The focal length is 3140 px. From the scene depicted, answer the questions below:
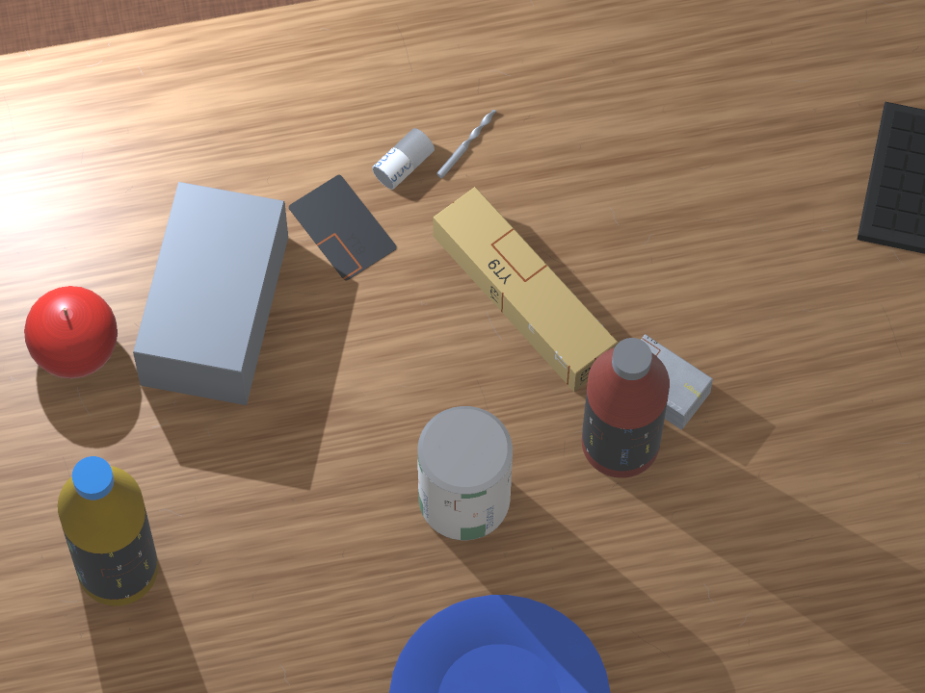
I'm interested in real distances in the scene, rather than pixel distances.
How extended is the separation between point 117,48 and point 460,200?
341mm

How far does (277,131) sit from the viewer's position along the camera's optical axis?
2679 mm

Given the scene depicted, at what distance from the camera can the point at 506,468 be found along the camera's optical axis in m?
2.438

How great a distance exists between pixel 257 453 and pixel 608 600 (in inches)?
12.19

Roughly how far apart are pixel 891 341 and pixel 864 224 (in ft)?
0.339

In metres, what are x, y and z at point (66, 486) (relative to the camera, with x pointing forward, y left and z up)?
(2.386, 0.301, -0.106)

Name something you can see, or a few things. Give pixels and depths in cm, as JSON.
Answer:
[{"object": "box", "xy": [522, 287], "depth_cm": 257.8}, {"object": "bottle", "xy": [108, 532], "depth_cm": 237.1}]

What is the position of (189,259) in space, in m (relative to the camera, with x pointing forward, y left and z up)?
(2.554, 0.222, 0.071)

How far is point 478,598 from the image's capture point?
8.178ft

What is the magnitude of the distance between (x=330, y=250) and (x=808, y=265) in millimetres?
400

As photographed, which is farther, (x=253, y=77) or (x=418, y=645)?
(x=253, y=77)

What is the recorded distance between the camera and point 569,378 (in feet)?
8.425

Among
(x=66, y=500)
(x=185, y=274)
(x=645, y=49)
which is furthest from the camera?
(x=645, y=49)

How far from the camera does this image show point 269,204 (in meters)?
2.575

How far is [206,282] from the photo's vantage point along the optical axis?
2.545 m

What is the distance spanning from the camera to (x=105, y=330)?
254.2 cm

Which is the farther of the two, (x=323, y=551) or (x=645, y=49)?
(x=645, y=49)

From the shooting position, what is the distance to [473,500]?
2444 millimetres
